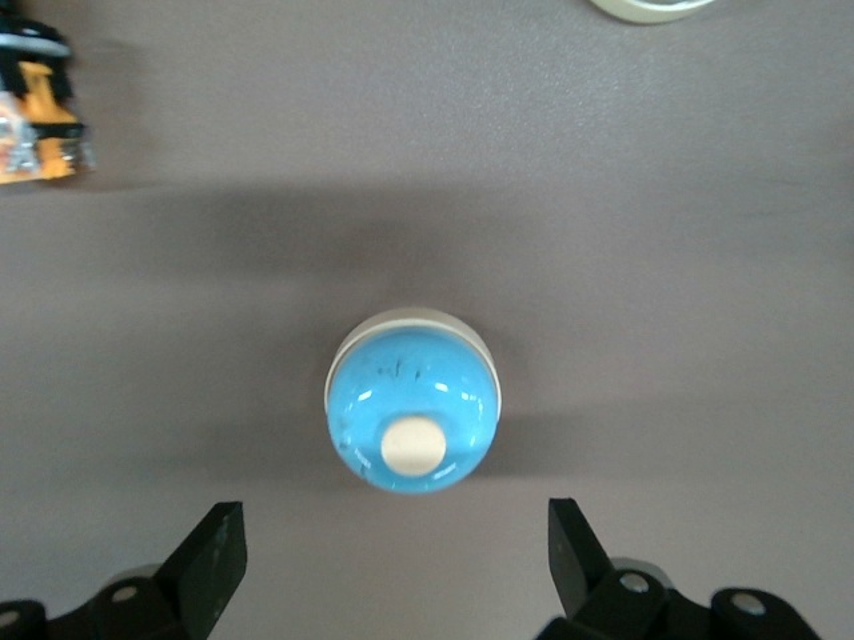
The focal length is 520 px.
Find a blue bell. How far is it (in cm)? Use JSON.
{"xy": [415, 400], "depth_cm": 16.0}
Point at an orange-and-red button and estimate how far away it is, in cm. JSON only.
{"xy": [32, 115], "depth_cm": 15.1}
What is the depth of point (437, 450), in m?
0.162
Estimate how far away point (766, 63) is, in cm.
16.2
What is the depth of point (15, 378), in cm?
19.6
